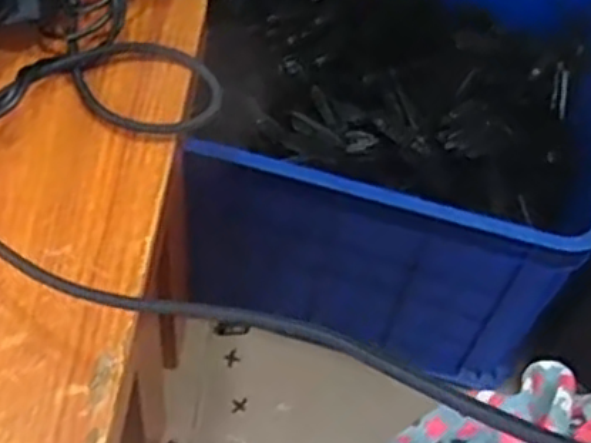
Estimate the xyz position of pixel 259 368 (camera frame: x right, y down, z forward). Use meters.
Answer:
(-0.043, 0.178, 1.014)

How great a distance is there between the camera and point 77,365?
1.161 ft

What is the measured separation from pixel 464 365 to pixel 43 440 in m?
0.767

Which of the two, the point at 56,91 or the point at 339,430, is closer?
the point at 56,91

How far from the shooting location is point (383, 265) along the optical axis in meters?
0.929

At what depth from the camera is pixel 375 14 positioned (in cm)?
102.0

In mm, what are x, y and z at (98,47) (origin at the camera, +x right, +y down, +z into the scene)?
(-108, -95, 460)

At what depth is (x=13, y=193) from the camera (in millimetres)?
407

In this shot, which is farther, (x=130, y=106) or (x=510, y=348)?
(x=510, y=348)

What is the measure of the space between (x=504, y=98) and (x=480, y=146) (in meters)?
0.102

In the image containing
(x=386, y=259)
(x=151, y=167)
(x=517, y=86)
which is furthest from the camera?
(x=517, y=86)

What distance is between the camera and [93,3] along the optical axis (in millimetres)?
489

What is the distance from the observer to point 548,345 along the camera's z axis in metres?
1.029

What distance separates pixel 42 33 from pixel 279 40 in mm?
577

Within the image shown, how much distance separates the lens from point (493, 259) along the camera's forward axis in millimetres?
852

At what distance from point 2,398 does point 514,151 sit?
73.8 centimetres

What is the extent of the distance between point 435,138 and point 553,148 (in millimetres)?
134

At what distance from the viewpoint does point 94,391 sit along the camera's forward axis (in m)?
0.348

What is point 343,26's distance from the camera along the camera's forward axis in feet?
3.331

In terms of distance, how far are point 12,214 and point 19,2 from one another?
121 millimetres

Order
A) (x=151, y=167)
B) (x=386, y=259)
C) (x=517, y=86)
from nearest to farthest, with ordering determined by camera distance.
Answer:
(x=151, y=167) → (x=386, y=259) → (x=517, y=86)

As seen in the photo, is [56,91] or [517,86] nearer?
[56,91]

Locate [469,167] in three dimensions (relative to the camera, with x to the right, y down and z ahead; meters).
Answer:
(0.192, -0.059, 0.942)
